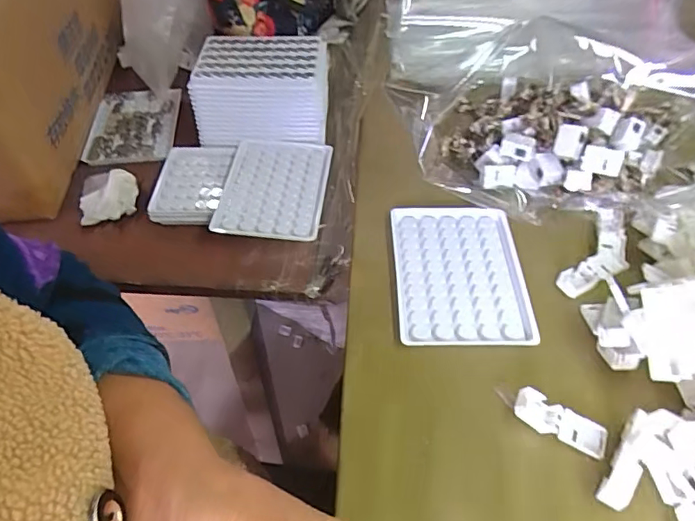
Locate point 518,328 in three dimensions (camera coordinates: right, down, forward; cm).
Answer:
(11.8, 4.7, 36.2)

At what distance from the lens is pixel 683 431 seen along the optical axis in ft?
0.968

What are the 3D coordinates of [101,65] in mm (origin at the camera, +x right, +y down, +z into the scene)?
(-290, -230, 617)

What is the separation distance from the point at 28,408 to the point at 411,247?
0.893 feet

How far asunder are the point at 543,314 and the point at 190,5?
50.8 cm

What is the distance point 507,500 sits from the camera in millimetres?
294

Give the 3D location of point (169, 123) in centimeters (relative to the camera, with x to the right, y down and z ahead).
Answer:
(-19.7, -15.1, 57.9)

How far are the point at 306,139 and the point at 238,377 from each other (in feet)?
1.148

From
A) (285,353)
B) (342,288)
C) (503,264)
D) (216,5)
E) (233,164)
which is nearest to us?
(503,264)

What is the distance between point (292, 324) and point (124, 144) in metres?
0.728

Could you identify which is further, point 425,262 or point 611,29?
point 611,29

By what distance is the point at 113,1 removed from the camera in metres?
0.628

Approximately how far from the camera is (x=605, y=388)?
1.103ft

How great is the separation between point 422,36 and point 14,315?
54.4cm

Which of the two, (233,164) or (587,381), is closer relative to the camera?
(587,381)

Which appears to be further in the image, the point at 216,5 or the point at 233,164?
the point at 216,5

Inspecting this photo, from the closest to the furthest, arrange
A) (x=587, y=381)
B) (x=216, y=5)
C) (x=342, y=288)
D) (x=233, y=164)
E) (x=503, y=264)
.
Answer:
(x=587, y=381) → (x=503, y=264) → (x=342, y=288) → (x=233, y=164) → (x=216, y=5)

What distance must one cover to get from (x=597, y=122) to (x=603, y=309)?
0.162m

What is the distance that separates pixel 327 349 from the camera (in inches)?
48.09

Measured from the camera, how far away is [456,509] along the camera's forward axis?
0.290 meters

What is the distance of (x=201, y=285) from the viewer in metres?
0.447

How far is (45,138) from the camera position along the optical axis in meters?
0.477

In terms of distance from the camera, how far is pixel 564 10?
69.6 centimetres
